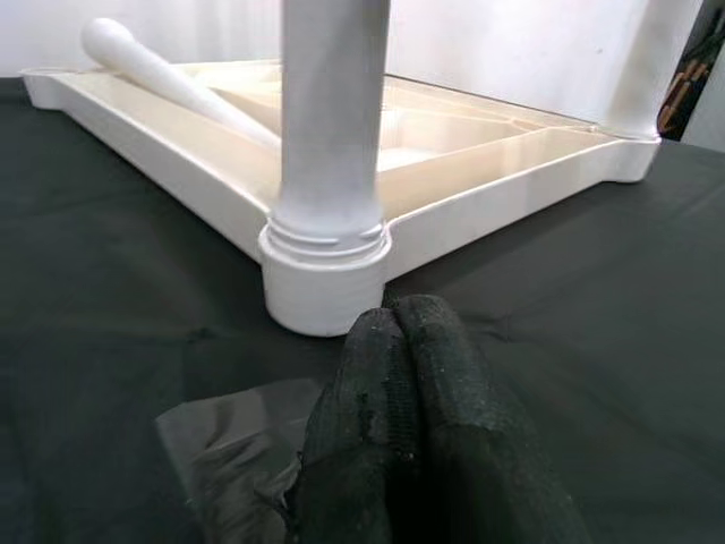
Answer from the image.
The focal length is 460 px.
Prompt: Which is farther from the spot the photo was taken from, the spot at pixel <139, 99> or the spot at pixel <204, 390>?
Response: The spot at pixel <139, 99>

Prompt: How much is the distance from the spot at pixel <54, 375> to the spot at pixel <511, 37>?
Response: 0.924m

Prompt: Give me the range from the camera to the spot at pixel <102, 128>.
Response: 0.371m

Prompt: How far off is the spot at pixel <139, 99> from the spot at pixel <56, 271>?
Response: 0.235m

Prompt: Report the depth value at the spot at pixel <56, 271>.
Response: 0.230m

